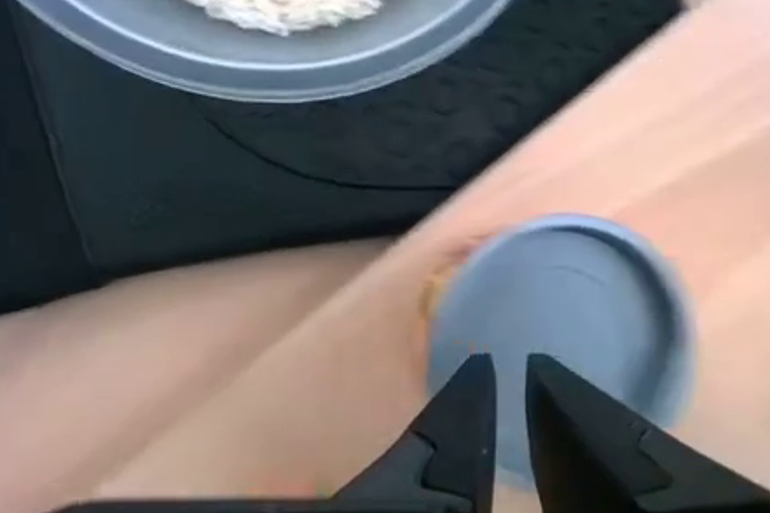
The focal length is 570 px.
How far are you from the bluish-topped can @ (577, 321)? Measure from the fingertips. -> 3.6 cm
